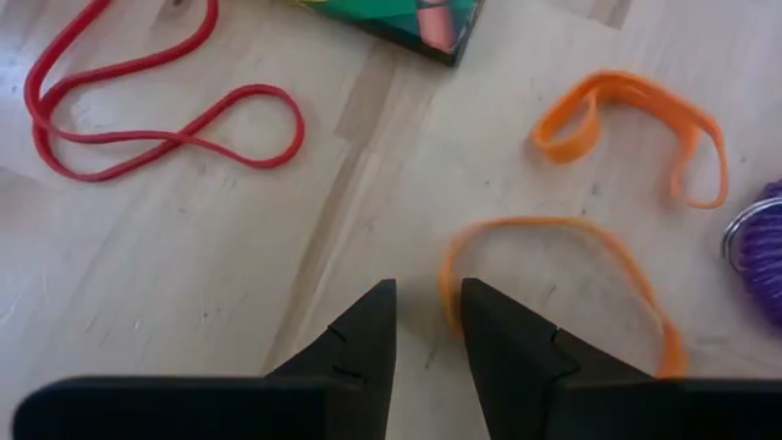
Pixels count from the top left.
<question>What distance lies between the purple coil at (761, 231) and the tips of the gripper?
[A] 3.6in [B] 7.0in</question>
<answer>A</answer>
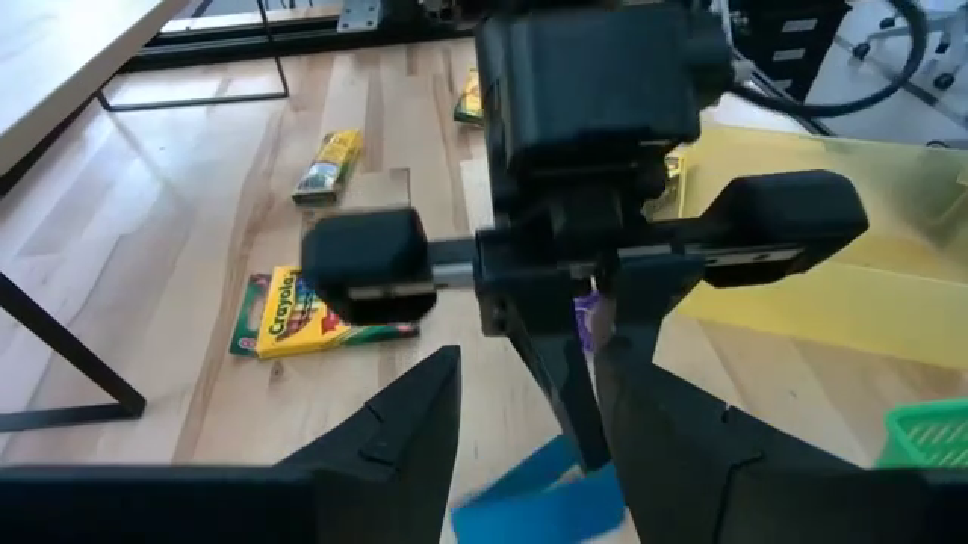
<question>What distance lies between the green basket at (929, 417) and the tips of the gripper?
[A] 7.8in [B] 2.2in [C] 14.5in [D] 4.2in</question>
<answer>A</answer>
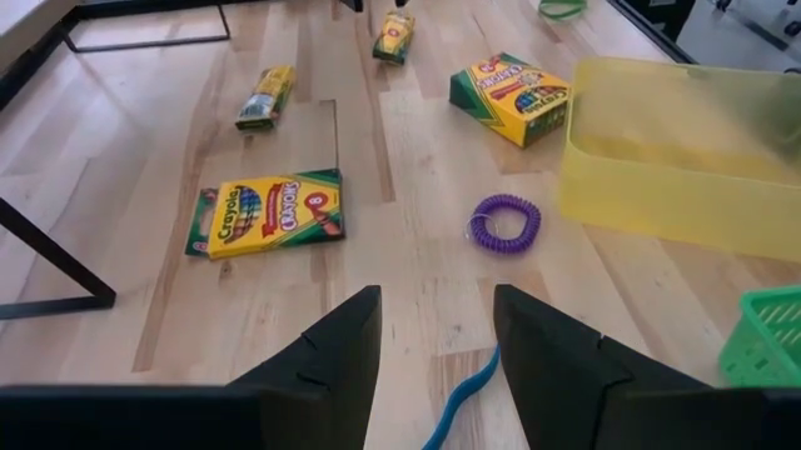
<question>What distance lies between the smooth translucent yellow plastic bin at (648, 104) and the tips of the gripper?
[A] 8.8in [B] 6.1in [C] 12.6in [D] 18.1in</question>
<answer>C</answer>
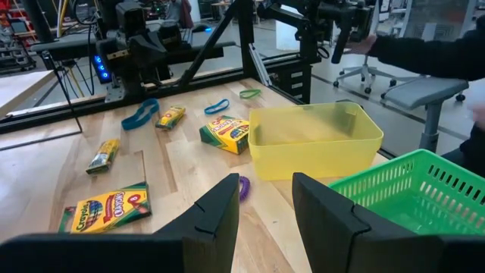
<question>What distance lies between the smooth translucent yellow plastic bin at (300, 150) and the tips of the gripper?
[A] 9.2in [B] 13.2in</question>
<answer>A</answer>
